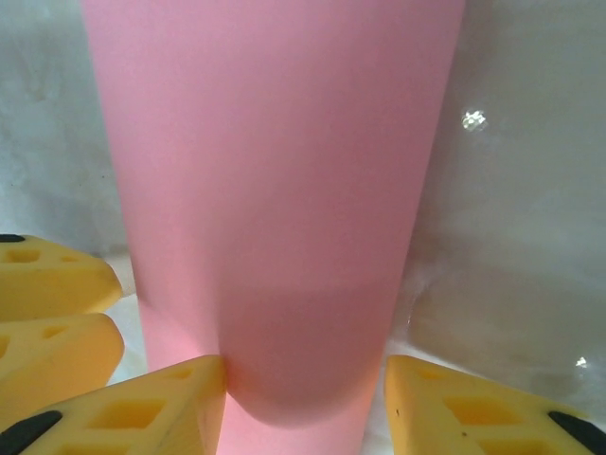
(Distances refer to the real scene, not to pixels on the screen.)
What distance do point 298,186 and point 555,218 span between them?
2.08 inches

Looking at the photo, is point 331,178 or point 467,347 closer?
point 331,178

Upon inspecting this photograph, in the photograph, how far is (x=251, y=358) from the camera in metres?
0.090

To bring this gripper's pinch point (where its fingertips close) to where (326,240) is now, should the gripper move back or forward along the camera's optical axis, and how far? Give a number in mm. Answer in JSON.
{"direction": "back", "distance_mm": 18}

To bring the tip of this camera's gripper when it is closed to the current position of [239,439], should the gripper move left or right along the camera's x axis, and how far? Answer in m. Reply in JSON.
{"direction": "left", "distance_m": 0.020}

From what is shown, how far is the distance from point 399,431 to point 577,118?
0.073m

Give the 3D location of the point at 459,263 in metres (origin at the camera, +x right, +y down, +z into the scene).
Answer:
(0.037, 0.008, 0.088)

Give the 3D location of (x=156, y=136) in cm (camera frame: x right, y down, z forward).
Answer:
(-3.2, -2.1, 8.2)

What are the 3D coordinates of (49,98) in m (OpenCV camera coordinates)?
(-0.097, -0.051, 0.141)

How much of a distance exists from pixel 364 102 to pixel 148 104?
0.047 metres

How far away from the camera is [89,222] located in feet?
0.511

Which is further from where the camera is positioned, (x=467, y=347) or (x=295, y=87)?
(x=467, y=347)

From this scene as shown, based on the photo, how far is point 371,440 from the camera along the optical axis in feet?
0.391

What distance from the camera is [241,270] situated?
3.23 inches

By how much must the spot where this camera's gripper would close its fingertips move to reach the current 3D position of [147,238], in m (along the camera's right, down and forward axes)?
(-0.042, -0.033, 0.005)

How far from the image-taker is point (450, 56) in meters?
0.068

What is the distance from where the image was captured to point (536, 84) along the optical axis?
0.229 feet

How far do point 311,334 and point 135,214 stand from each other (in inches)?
2.20

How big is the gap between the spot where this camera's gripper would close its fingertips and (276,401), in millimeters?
11

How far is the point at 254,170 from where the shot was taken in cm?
7.2

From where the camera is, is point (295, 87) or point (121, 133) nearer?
point (295, 87)

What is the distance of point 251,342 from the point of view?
8.8 cm

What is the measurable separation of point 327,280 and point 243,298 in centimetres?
2.0

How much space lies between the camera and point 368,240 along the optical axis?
3.00 inches
